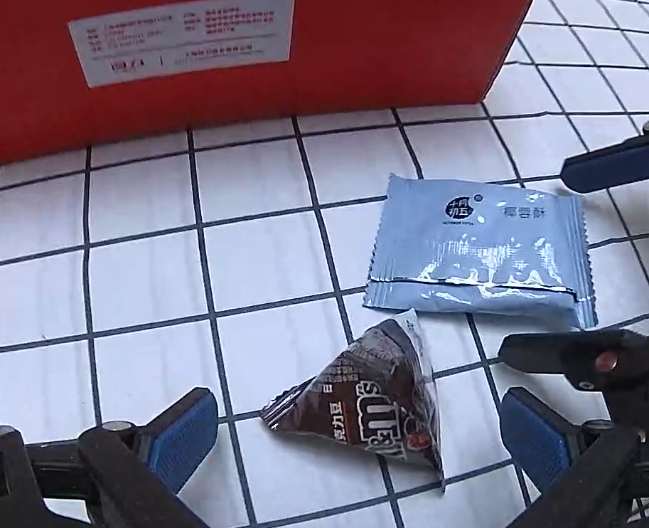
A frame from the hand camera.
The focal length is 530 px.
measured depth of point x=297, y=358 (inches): 7.3
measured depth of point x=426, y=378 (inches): 6.2
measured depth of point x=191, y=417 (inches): 5.0
